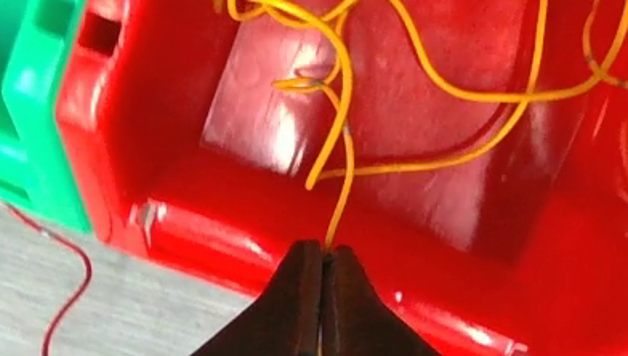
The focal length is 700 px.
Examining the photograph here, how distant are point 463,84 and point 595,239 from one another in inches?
2.27

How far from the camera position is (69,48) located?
12.2cm

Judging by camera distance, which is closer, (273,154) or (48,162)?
(48,162)

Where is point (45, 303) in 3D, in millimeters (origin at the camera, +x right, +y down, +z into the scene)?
(-84, 39, 219)

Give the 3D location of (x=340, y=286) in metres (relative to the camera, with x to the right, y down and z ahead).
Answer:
(0.004, 0.018, 0.114)

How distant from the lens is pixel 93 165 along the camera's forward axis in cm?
13.7

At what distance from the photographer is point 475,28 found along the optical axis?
0.610ft

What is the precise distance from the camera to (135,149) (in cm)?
14.5

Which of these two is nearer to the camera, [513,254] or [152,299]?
[513,254]

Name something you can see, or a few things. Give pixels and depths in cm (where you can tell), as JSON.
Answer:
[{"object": "red bin", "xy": [623, 311], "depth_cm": 13.1}, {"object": "yellow-orange strand", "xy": [348, 111]}]

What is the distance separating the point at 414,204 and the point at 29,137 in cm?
10.4

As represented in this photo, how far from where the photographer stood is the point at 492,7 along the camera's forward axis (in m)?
0.18

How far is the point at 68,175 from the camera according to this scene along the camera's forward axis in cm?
15.0

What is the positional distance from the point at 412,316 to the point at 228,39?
0.09 metres

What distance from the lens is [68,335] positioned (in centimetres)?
22.0

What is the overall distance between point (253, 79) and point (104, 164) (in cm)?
6.8

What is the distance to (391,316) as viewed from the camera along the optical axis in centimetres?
10.2

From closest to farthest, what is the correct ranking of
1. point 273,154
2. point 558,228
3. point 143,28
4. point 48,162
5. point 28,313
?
1. point 143,28
2. point 48,162
3. point 558,228
4. point 273,154
5. point 28,313
